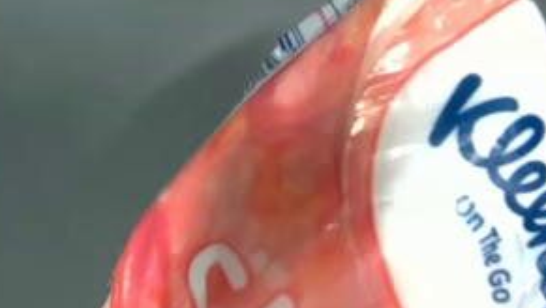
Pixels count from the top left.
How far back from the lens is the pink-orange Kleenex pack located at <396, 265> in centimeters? 6.7
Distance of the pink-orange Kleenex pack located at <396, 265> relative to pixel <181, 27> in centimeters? 7.3
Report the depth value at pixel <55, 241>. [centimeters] 12.8
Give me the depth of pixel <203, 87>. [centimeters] 12.5
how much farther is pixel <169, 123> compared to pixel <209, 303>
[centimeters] 5.6
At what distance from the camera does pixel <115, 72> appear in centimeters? 12.1
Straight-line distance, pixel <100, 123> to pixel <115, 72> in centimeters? 1.1
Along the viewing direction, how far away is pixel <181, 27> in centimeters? 12.1
